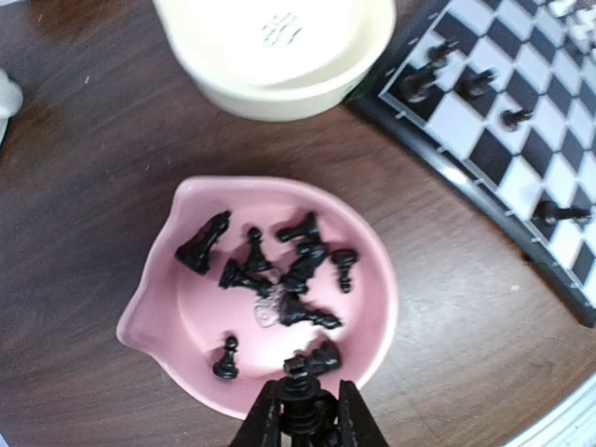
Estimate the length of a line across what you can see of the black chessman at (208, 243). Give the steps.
True span ~ 3.2 cm
Opposite edges: (187, 265), (229, 223)
Apparent span = sqrt((229 - 187)**2 + (265 - 223)**2) = 59 px
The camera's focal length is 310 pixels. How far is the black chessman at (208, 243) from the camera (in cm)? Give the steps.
Depth = focal length * true span / apparent span = 310 * 3.2 / 59 = 16.8 cm
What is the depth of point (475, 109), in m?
0.17
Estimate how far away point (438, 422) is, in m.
0.20
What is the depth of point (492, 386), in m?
0.20
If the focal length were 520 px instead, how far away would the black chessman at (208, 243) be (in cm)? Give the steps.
Depth = focal length * true span / apparent span = 520 * 3.2 / 59 = 28.2 cm
